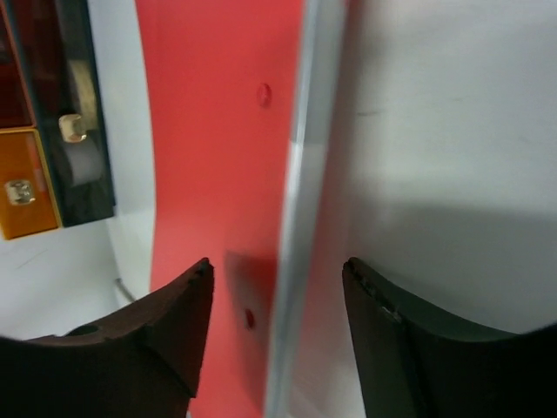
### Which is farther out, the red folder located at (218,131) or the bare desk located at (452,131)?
the red folder

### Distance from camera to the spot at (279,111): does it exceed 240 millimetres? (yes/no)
no

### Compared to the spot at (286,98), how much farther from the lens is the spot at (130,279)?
489 millimetres

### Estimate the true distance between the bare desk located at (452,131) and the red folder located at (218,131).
123 millimetres

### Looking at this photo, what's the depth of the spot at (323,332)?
176 millimetres

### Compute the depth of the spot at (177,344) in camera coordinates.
92 millimetres

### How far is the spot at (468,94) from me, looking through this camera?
94 millimetres

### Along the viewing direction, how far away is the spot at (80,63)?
433 millimetres

